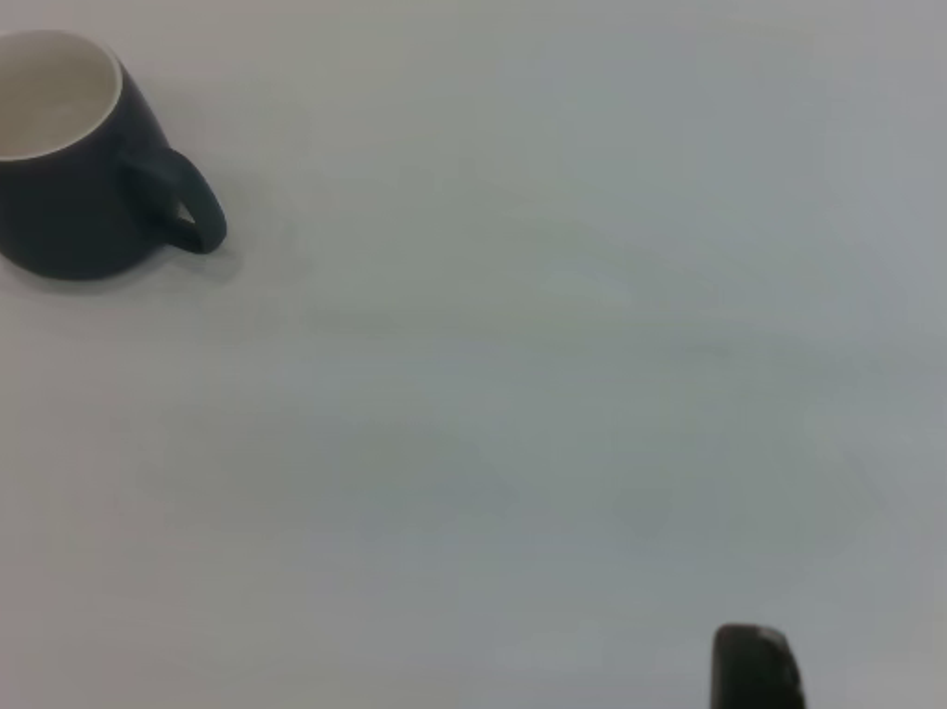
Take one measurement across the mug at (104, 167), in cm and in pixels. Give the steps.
Actual size ≈ 11.0 cm
Edges: (104, 47), (104, 275)
Size in pixels = 275 − 47 = 228 px
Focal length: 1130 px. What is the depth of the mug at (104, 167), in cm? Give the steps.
Depth = focal length × actual size ÷ size in pixels = 1130 × 11.0 ÷ 228 = 54.5 cm
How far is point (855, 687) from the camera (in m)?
0.468
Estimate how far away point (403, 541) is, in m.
0.497
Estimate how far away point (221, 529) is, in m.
0.498
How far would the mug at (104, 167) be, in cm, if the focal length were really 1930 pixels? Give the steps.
Depth = focal length × actual size ÷ size in pixels = 1930 × 11.0 ÷ 228 = 93.1 cm
